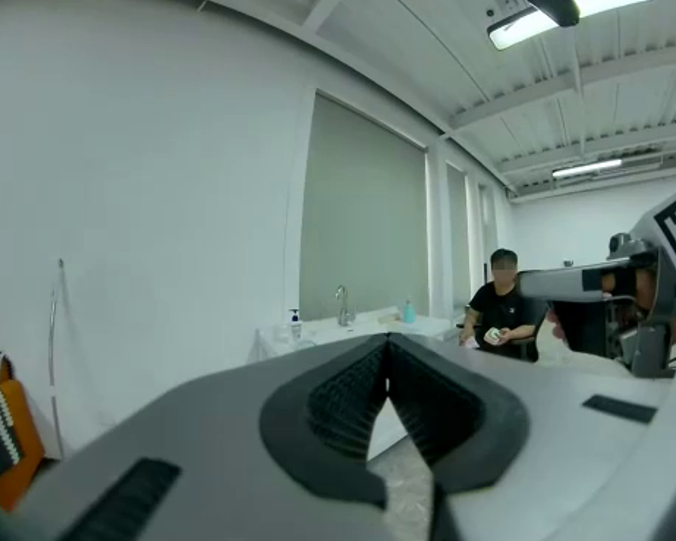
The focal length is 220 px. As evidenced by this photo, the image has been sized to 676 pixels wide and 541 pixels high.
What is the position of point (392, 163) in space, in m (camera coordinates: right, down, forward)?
(0.514, -1.064, 1.980)

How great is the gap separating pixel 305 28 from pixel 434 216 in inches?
83.46

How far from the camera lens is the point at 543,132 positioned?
5.865 ft

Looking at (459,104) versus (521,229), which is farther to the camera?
(521,229)

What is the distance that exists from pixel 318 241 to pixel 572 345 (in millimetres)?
1540

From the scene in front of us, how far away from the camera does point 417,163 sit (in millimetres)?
2193

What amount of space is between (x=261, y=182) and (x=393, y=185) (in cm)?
131.3

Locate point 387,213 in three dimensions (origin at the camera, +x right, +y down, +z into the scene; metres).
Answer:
(0.454, -0.527, 1.964)

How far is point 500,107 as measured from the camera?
1.480m

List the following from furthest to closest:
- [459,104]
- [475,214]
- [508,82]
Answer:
[475,214] → [459,104] → [508,82]

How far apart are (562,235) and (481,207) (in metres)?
2.379

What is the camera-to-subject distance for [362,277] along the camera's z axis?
6.018ft

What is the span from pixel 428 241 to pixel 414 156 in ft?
3.291

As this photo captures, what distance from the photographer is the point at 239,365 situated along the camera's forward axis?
3.805 feet

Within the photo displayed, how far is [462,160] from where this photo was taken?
8.164ft

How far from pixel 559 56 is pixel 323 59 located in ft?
6.864

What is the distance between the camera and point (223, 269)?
1.110 meters

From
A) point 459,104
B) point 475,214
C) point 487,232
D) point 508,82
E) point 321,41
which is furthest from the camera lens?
point 487,232

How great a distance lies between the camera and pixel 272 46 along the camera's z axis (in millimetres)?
1071

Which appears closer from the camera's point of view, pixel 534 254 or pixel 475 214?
pixel 475 214

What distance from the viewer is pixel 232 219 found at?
1.117m

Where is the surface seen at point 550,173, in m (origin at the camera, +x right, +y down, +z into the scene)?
(4.152, -1.785, 2.810)

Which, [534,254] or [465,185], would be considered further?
[534,254]
